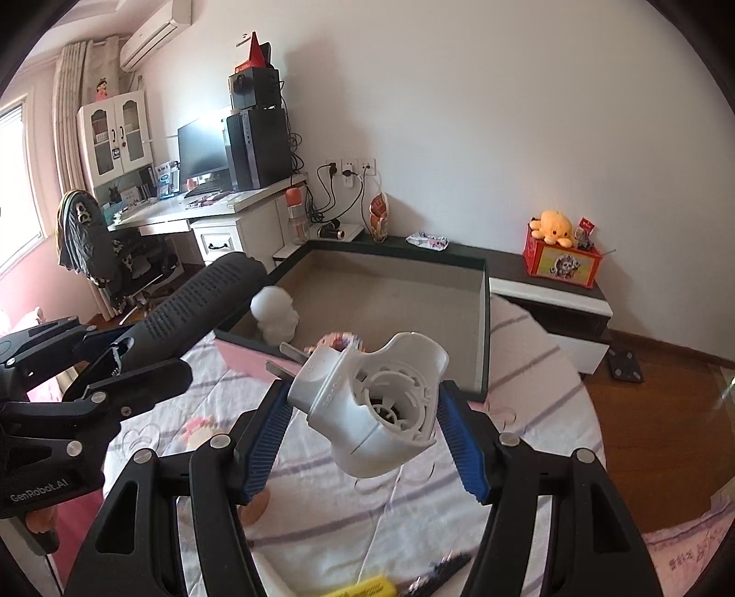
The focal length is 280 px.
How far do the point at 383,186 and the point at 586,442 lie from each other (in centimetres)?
128.6

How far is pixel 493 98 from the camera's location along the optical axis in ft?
2.692

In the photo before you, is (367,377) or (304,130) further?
(304,130)

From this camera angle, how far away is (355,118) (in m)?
1.072

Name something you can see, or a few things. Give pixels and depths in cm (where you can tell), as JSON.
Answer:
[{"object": "open box", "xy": [483, 322], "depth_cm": 29.2}, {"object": "bed", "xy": [414, 496], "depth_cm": 18.6}, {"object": "white plug adapter", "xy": [372, 400]}, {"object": "white figurine", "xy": [274, 317], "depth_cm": 30.9}]

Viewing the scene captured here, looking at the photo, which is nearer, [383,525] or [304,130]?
[383,525]

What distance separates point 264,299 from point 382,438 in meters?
0.258

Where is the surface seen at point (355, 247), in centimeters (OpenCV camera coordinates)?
(-1.1, -10.2, 42.6)

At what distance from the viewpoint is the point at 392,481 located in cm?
19.9

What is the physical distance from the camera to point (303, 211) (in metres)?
1.176

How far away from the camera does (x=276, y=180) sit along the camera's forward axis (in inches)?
45.71

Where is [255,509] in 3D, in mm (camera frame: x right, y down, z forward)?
(-82, 150, 169)

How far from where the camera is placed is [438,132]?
1.004m

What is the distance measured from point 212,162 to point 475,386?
165.8cm

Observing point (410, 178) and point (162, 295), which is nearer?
point (410, 178)

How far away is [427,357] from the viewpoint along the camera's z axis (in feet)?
0.370

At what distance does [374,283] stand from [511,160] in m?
1.017

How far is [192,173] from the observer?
4.406 ft
